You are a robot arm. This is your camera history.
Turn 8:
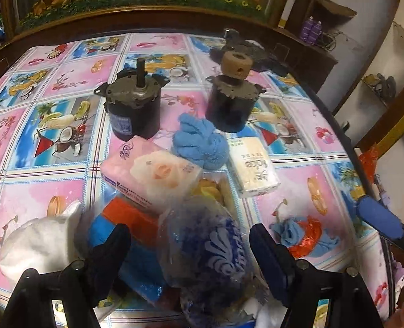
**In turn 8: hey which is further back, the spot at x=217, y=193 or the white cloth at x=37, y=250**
the spot at x=217, y=193

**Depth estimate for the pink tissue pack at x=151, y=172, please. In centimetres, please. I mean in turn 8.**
15.2 cm

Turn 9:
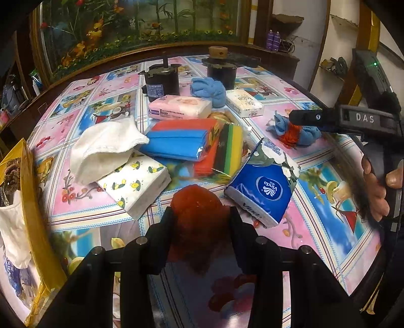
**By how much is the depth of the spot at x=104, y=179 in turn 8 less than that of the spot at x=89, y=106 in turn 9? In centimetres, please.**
11.8 cm

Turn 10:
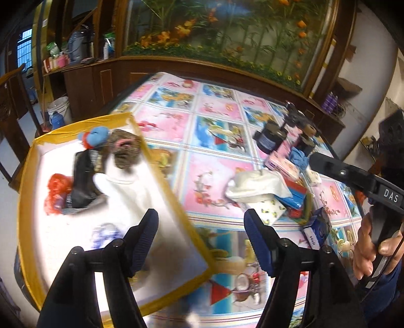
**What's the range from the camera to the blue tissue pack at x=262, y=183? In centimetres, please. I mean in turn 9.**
11.8 cm

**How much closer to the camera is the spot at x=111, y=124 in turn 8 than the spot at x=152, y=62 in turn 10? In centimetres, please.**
84.8 cm

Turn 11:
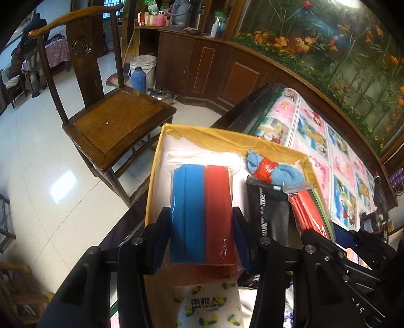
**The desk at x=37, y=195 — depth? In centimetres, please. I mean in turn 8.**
14.2 cm

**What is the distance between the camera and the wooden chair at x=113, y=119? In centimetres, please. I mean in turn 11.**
58.0 cm

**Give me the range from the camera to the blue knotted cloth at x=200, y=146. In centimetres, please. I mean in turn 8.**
16.7 cm

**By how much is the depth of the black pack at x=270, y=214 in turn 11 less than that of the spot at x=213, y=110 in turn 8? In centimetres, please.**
8.3 cm

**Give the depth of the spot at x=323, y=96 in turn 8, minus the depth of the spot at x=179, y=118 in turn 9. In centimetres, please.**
113.3 cm

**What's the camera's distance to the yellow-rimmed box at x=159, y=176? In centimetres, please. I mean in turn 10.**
20.6 cm

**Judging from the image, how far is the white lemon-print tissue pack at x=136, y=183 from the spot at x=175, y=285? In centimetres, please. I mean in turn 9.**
9.0 cm

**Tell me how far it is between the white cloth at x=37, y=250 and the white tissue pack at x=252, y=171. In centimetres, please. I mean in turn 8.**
19.4 cm

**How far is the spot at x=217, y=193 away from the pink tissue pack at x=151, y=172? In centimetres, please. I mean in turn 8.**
7.3 cm

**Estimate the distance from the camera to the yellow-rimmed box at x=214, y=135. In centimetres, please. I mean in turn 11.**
18.1 cm

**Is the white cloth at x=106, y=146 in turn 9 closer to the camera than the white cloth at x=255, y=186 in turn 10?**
yep

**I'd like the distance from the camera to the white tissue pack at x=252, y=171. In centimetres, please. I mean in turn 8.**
18.8 cm

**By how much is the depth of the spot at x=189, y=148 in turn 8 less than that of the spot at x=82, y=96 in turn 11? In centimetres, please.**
33.8 cm

